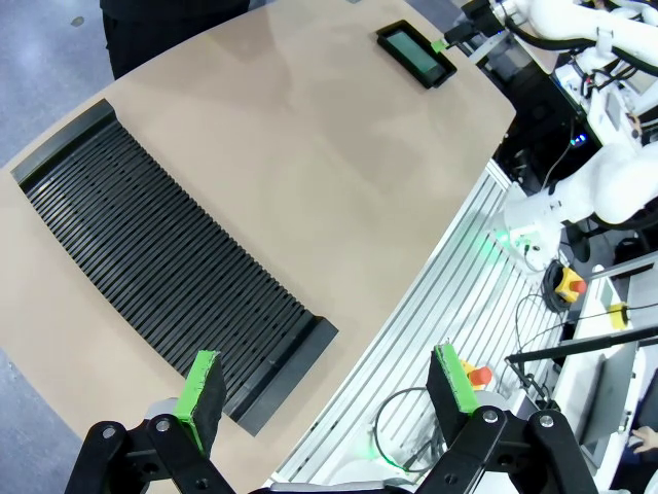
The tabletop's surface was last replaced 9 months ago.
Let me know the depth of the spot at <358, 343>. Approximately 54.8 cm.
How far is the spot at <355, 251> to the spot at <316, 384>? It comes to 21.4 cm.
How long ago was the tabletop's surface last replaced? 9 months ago
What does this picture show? A gripper with green-edged fingers is above a tan tabletop holding a long black ribbed rack and a small dark-framed item, with white robot arm equipment and cables off to the side.
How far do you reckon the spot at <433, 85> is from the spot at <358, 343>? It's about 58.7 cm.
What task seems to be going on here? Robot arms seem to be handling a small dark-framed item, perhaps to place it in the black rack.
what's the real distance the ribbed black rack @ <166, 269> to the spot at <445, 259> The distance is about 64.0 cm.
